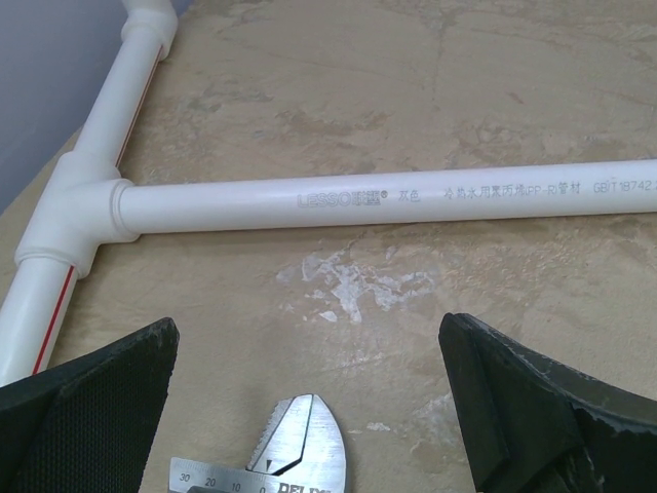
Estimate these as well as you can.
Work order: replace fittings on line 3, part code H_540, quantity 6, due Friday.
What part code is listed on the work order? H_540
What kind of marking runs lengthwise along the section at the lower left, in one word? Stripe
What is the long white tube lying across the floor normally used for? It is normally used to carry water in plumbing.
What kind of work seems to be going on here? Plumbing or pipe fitting
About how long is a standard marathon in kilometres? About 42 kilometres
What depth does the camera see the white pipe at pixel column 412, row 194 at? Close to 211 mm.
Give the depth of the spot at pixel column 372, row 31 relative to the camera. Looks like 335 mm.
